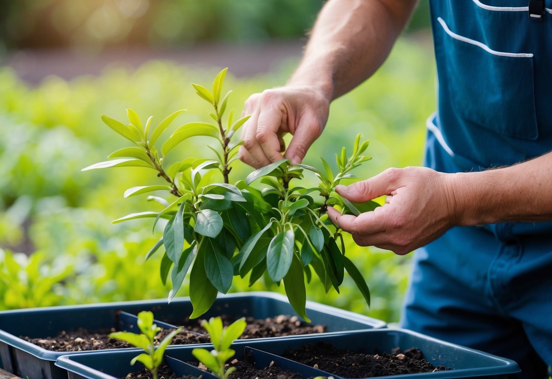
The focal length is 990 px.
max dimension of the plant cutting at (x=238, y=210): 332 millimetres.
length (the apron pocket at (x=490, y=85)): 183 millimetres.
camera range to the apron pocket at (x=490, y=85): 1180 millimetres.
